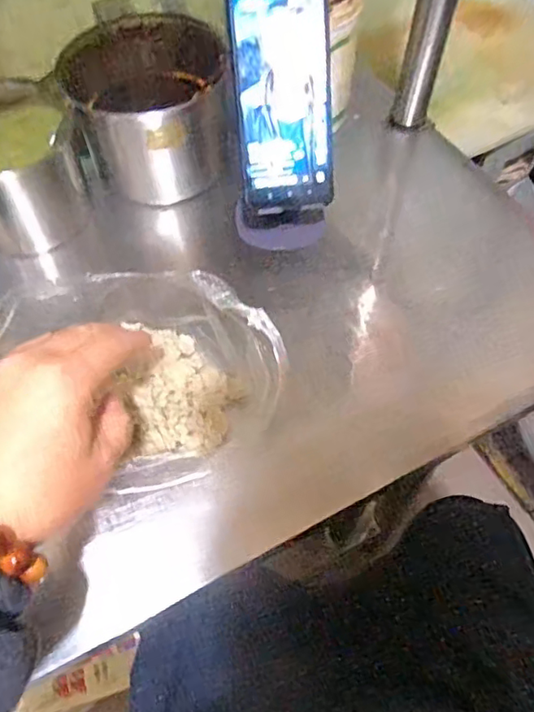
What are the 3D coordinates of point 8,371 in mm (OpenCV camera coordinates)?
(-131, 8, 279)

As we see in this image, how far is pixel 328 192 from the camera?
1.645 ft

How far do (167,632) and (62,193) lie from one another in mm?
479

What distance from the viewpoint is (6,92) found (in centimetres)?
50.7

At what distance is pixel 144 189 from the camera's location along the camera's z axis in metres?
0.58

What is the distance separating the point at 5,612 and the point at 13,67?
2.137ft

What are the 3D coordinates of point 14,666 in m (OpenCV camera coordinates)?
(-0.112, 0.137, 0.233)

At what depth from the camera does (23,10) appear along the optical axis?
2.140 feet

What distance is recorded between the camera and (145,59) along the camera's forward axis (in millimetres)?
585

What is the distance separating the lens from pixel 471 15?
3.274 ft

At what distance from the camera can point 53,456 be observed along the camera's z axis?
26.9 cm

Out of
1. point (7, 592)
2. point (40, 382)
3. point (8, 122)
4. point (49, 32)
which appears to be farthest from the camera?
point (49, 32)

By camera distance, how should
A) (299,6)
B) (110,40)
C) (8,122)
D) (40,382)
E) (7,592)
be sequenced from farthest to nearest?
(110,40) > (8,122) > (299,6) > (40,382) > (7,592)

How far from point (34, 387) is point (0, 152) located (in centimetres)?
32.3

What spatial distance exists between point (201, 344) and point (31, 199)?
0.22m

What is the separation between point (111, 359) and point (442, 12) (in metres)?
0.47

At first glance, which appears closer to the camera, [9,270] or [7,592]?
[7,592]

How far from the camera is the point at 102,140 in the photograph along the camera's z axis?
1.773ft

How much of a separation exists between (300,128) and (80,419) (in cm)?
32.2

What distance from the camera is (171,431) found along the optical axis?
0.42m

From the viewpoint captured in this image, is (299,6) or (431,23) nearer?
(299,6)

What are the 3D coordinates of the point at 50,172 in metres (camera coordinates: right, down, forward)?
(-0.198, -0.166, 0.521)

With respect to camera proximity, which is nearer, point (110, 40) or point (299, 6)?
point (299, 6)
